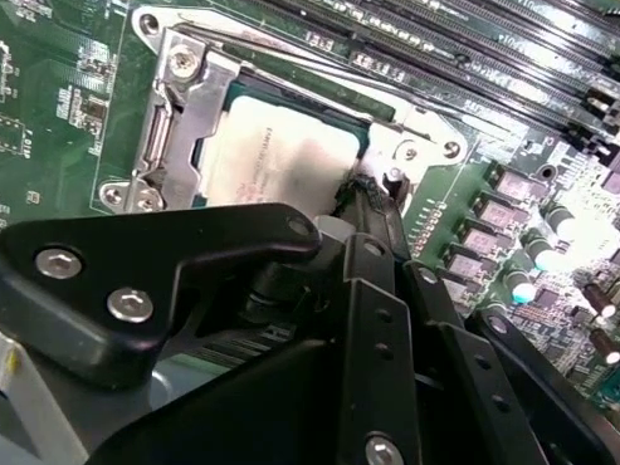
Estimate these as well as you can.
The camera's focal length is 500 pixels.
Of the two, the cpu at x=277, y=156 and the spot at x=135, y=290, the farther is the cpu at x=277, y=156.
